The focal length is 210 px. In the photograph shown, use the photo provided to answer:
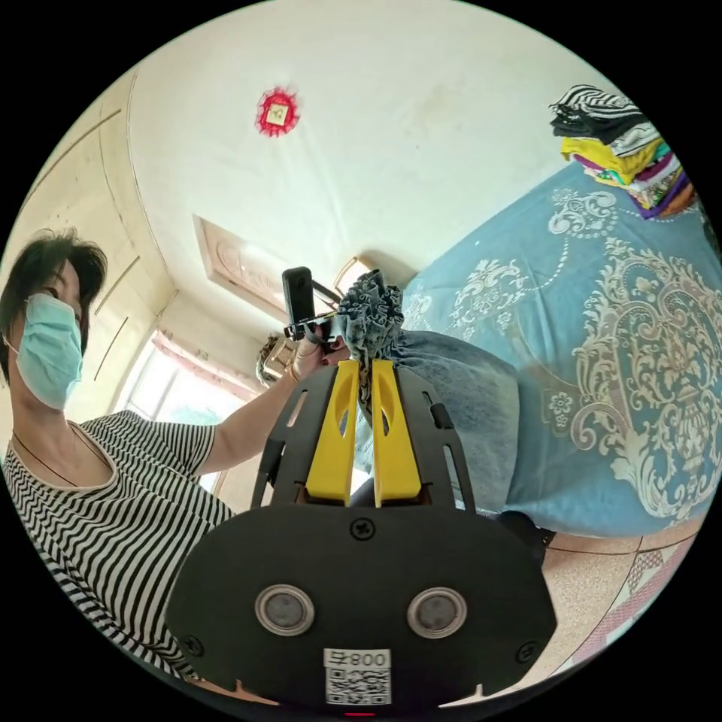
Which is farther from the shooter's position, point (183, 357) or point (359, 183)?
point (183, 357)

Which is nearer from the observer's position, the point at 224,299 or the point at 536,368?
the point at 536,368

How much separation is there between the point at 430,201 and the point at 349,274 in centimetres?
69.8

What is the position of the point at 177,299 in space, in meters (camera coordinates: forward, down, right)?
(2.676, -1.140, -3.184)

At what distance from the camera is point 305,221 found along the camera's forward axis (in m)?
1.072

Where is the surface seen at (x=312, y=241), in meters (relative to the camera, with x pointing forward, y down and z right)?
(1.203, -0.808, -0.329)

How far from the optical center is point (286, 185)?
2.837 feet

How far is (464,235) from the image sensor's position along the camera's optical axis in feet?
2.713

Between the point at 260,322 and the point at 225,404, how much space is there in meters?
1.547

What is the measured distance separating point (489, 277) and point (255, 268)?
80.88 inches

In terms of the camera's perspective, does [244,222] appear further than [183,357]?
No

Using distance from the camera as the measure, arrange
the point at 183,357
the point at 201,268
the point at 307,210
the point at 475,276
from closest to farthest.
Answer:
1. the point at 475,276
2. the point at 307,210
3. the point at 201,268
4. the point at 183,357

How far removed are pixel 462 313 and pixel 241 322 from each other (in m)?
3.181

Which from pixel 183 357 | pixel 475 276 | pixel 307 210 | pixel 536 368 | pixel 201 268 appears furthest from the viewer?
pixel 183 357

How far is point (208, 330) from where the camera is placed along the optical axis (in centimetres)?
289.4

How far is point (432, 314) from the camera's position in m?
0.803

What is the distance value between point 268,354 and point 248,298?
768 mm

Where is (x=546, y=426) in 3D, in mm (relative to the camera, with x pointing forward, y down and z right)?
(254, 97, 294)

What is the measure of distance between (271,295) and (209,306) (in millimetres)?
1553

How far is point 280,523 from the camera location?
44 millimetres

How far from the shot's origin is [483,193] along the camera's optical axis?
2.004ft

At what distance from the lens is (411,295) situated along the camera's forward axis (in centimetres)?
108.9

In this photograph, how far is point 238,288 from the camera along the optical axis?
221.7cm
